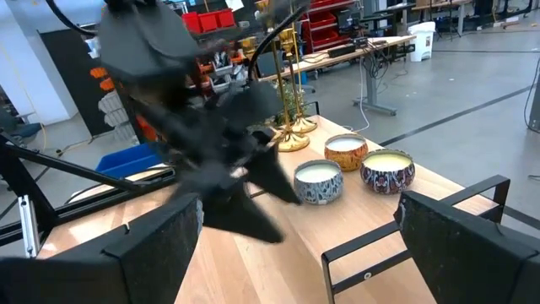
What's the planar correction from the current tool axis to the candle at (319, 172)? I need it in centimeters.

Right by 5 cm / down by 8 cm

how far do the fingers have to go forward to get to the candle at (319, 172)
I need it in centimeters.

Roughly 22 cm

